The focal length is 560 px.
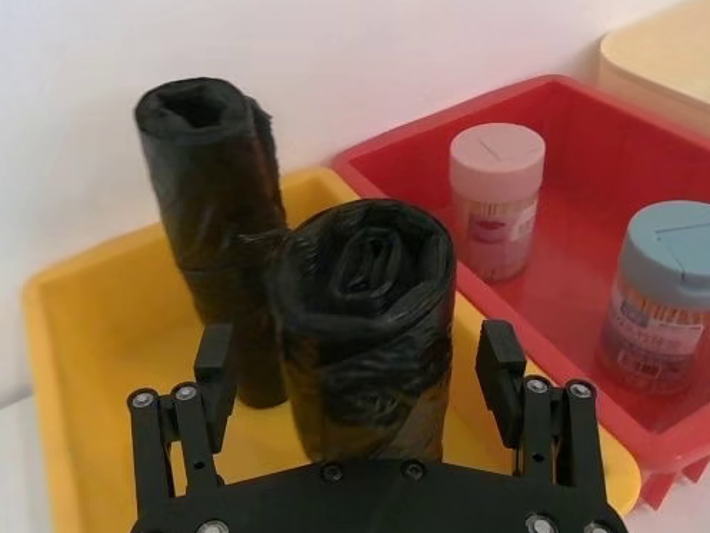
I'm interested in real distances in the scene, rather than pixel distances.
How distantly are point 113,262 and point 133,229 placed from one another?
0.020 m

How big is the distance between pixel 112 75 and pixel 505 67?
0.254 meters

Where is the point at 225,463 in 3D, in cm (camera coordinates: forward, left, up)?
(26.8, 6.3, -9.6)

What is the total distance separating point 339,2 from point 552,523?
268 millimetres

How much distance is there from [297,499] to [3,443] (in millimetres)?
247

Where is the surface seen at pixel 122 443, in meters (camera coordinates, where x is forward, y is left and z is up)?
(0.275, 0.117, -0.089)

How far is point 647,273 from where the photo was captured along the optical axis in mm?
237

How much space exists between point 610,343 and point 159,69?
25.0cm

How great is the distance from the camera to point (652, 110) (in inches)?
14.45

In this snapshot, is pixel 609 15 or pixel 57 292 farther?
pixel 609 15

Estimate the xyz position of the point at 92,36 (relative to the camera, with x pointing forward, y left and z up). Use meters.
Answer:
(0.236, 0.110, 0.096)

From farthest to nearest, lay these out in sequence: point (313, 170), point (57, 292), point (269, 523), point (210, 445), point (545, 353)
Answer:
point (313, 170)
point (57, 292)
point (545, 353)
point (210, 445)
point (269, 523)

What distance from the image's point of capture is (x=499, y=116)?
1.248 ft

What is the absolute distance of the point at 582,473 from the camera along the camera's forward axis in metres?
0.132

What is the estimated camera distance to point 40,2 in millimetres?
220

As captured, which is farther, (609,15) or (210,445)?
(609,15)

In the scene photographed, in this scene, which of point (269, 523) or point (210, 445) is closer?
point (269, 523)

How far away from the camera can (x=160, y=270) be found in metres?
0.301

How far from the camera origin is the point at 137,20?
0.243 meters

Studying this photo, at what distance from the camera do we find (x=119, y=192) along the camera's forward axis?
273 mm

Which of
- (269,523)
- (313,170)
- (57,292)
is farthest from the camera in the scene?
(313,170)

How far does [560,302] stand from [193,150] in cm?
23.4

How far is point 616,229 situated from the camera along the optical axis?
370 mm
